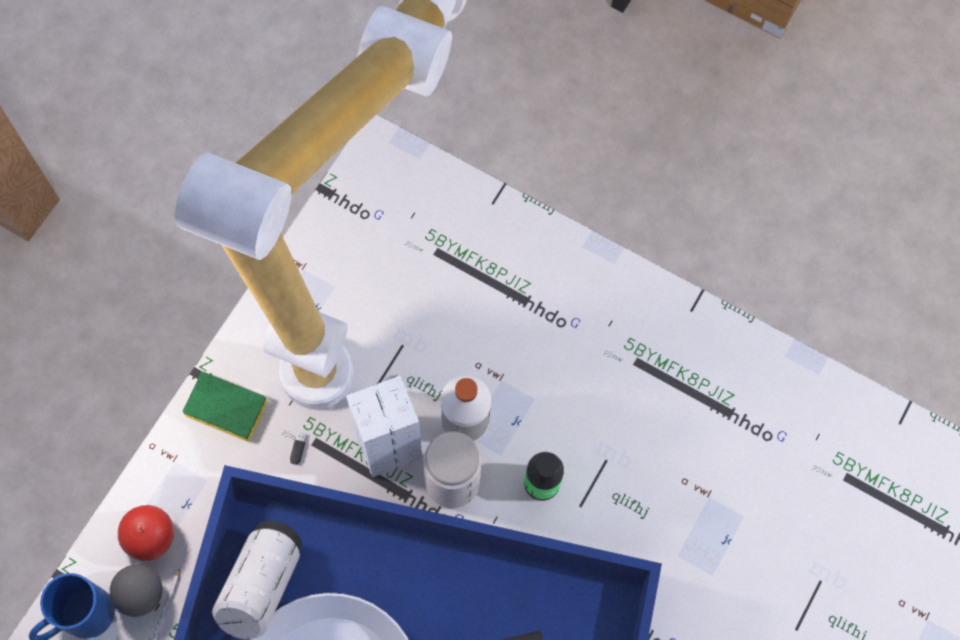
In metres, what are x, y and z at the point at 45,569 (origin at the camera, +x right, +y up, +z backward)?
(-0.871, -0.500, -2.895)

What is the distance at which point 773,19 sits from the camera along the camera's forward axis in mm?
3266

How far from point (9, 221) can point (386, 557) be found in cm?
146.6

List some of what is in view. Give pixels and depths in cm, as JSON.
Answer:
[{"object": "box", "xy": [386, 425], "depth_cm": 183.9}, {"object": "jar", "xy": [258, 580], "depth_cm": 185.6}]

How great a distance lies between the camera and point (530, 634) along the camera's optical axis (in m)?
1.879

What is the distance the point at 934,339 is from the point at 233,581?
1.804 metres

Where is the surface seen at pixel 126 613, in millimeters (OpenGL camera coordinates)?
(-467, -388, -1906)

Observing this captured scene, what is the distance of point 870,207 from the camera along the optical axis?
125.36 inches

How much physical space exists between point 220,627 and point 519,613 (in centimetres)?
40.0

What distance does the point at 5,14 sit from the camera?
3.309m

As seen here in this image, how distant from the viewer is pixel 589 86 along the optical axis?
10.733 feet

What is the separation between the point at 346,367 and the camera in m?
2.034

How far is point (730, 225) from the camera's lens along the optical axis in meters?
3.165

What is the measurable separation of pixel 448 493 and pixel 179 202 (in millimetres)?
687

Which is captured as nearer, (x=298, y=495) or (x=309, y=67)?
(x=298, y=495)

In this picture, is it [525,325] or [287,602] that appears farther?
[525,325]

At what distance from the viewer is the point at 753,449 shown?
6.692 feet
